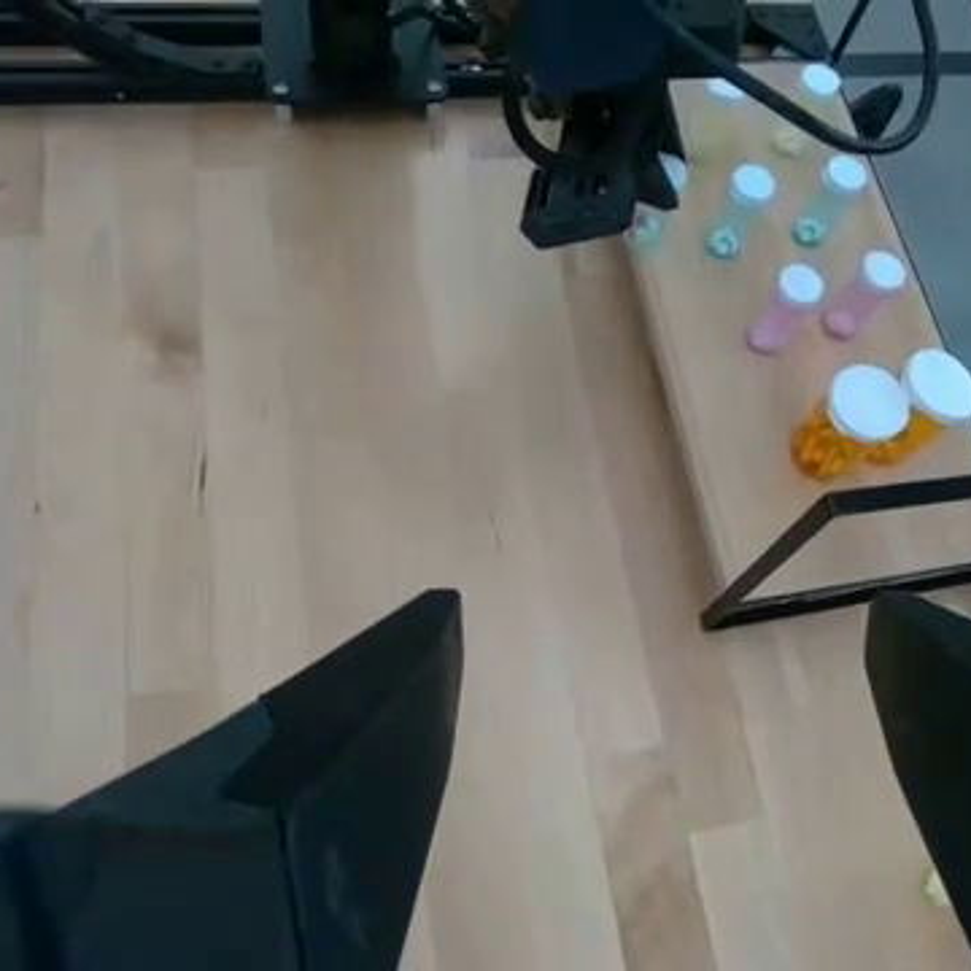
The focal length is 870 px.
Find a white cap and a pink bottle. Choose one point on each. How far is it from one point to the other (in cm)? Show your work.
White cap: at (942, 389), depth ~ 48.0 cm
Pink bottle: at (883, 273), depth ~ 51.8 cm
Gap across the image ~ 7.6 cm
Depth gap = 51.8 - 48.0 = 3.8 cm
Distance = sqrt(gap across the image**2 + depth gap**2) = sqrt(7.6**2 + 3.8**2) = 8.5 cm
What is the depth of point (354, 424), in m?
0.539
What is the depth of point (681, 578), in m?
0.534
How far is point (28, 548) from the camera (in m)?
0.476
